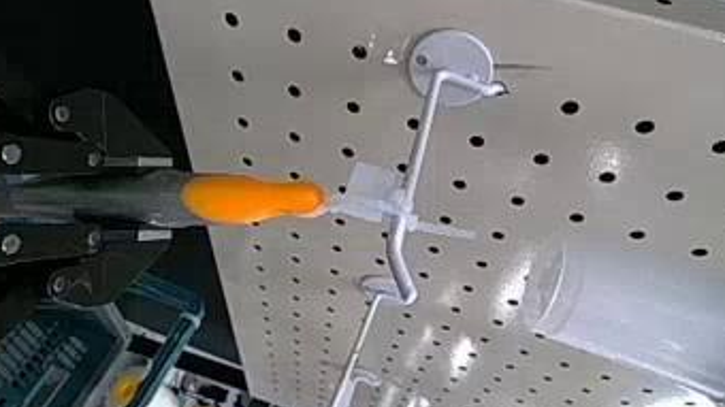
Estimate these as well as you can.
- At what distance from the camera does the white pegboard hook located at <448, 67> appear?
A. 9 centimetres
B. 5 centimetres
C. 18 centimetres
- C.
